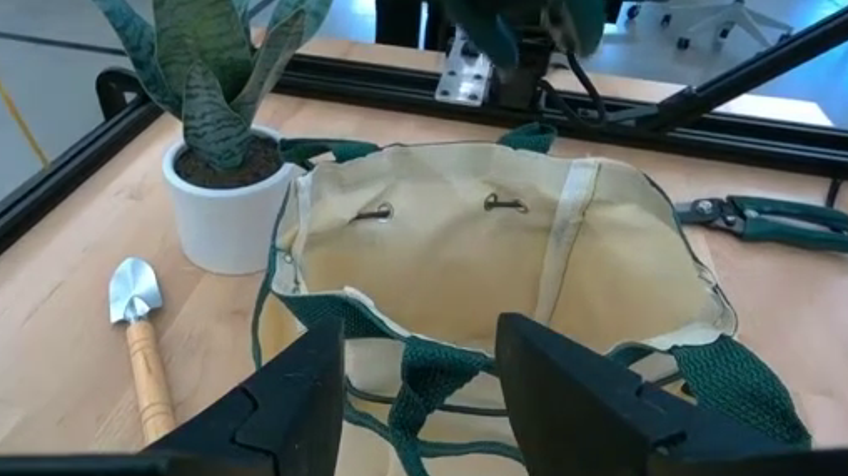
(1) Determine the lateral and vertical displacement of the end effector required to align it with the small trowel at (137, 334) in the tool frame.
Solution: 15.5 centimeters to the left / 11.6 centimeters down
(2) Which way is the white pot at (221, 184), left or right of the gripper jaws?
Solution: left
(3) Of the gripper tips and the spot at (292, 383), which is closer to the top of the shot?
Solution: the gripper tips
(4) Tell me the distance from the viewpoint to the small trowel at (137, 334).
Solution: 33.8 centimeters
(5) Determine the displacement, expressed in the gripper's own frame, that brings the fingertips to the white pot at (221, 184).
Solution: 10.9 centimeters to the left / 3.4 centimeters down / 25.7 centimeters forward
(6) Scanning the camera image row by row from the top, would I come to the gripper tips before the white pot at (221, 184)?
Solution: no
